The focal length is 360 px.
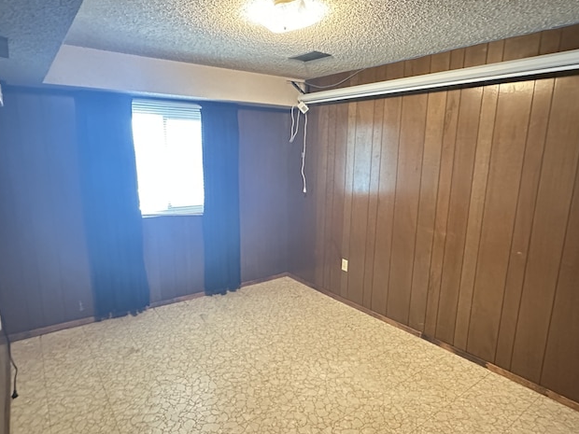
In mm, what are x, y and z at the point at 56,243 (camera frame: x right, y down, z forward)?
(-1908, 214, 2944)

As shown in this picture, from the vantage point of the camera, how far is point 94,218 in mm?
3028

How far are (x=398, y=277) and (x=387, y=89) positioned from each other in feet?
5.12

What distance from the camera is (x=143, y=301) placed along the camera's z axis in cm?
334

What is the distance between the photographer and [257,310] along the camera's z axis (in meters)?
3.40

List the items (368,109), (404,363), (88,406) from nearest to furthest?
(88,406), (404,363), (368,109)

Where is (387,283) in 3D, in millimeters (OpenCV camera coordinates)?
(868, 589, 3185)

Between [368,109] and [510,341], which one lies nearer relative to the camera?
[510,341]

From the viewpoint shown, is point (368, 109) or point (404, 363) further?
point (368, 109)

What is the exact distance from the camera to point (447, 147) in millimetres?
2624

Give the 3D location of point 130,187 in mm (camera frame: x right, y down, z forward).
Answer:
(-1386, -260, 3130)

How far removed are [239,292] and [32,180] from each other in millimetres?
2108

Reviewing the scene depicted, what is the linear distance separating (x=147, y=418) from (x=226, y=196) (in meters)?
2.15

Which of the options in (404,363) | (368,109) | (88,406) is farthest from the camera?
(368,109)

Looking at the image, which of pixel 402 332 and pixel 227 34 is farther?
pixel 402 332

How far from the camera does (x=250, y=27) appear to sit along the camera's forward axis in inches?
81.5

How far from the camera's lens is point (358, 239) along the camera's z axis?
3396 mm

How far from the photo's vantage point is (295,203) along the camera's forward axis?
13.4 feet

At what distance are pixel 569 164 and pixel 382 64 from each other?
1.56 metres

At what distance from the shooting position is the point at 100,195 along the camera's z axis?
3021 mm

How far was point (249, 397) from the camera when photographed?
2198 millimetres

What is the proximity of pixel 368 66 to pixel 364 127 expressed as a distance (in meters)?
0.50

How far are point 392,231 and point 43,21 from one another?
2647 mm
